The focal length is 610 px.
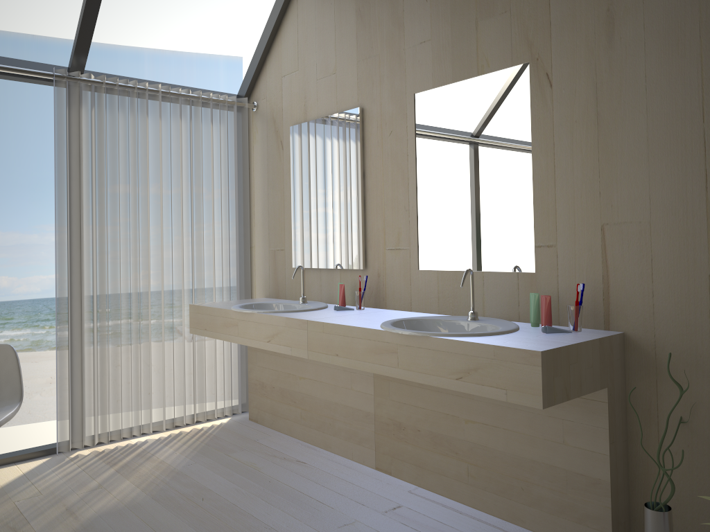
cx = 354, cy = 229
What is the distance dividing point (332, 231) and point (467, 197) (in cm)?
96

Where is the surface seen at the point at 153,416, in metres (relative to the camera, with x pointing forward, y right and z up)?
(3.64, -1.20, -1.11)

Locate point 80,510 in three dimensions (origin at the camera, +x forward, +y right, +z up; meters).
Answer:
(2.62, -1.17, -1.20)

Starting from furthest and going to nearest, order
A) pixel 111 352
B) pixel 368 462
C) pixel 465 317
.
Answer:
pixel 111 352 > pixel 368 462 > pixel 465 317

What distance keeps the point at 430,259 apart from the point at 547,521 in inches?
47.2

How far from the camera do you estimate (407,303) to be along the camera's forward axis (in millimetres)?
3043

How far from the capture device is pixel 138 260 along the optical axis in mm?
3559

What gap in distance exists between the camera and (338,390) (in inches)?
128

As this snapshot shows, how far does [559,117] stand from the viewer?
2.41 m

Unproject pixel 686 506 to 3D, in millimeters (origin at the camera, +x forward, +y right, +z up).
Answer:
(2048, 1107, -927)

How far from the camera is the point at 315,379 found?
11.1ft

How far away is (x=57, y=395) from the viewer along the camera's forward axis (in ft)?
10.7

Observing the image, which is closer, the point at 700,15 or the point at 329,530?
the point at 700,15

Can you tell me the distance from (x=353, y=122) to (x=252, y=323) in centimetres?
119

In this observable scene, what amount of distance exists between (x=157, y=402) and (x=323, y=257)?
52.2 inches

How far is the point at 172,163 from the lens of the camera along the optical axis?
3.79 m

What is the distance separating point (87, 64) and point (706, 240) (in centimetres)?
1335

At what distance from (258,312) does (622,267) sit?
1.73m

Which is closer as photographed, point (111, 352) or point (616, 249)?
point (616, 249)

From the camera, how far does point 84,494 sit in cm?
279

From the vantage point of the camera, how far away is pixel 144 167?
363 centimetres

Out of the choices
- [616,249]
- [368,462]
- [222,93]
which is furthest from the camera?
[222,93]
